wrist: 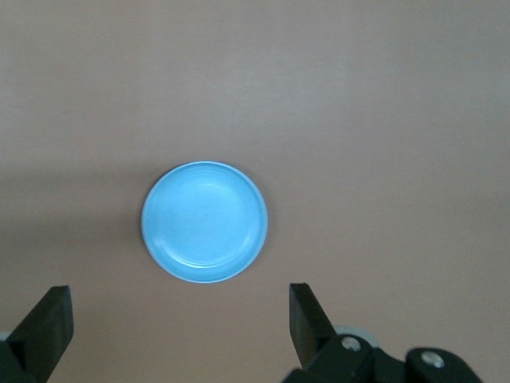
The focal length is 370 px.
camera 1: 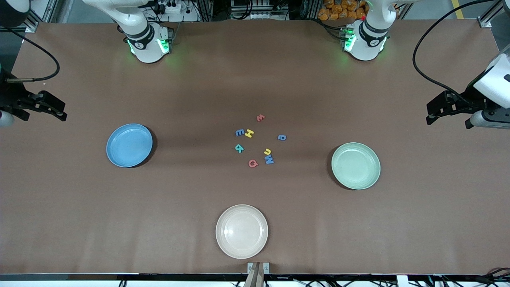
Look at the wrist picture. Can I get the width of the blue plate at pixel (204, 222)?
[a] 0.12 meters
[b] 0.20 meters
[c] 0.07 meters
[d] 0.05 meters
[b] 0.20 meters
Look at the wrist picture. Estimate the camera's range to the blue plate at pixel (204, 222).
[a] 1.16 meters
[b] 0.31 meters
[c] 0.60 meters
[c] 0.60 meters
